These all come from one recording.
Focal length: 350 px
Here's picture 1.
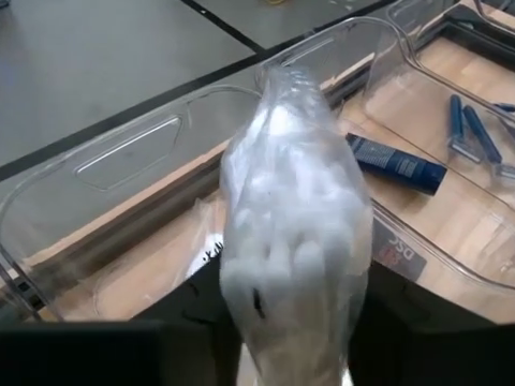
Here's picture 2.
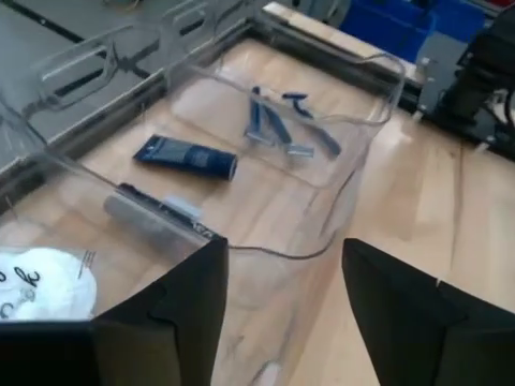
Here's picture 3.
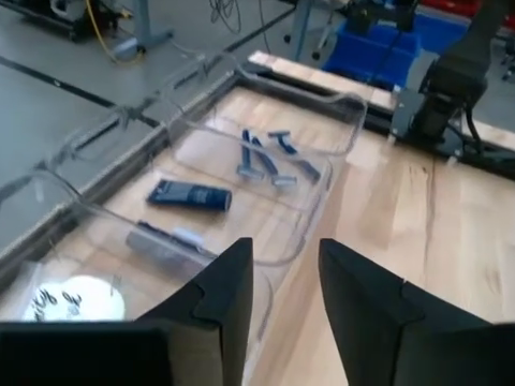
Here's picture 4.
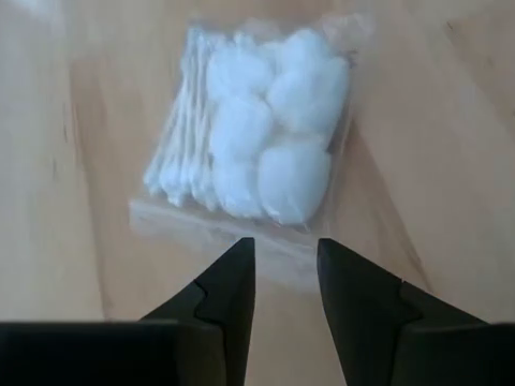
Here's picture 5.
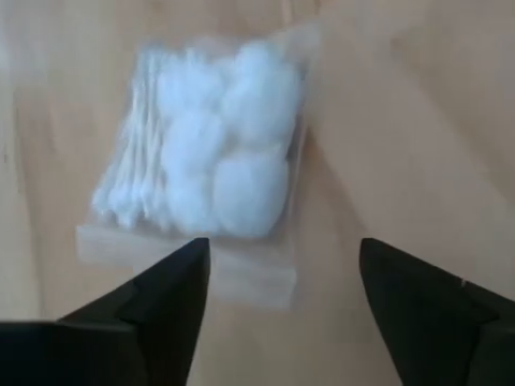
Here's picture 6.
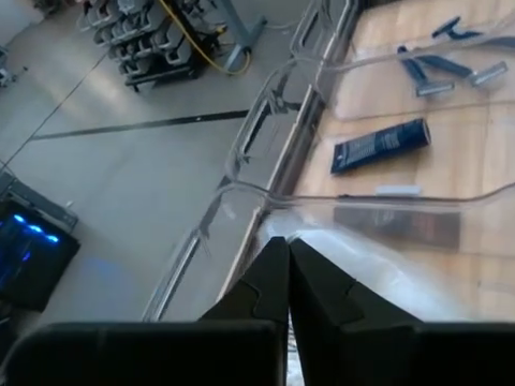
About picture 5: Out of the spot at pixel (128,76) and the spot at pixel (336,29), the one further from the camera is the spot at pixel (128,76).
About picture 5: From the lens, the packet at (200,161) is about thirteen centimetres away.
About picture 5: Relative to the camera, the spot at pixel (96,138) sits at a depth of eighteen centimetres.
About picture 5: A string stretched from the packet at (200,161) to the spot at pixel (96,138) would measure eight centimetres.
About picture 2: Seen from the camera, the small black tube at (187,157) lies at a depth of thirty-five centimetres.
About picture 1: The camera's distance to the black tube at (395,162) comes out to thirty-two centimetres.
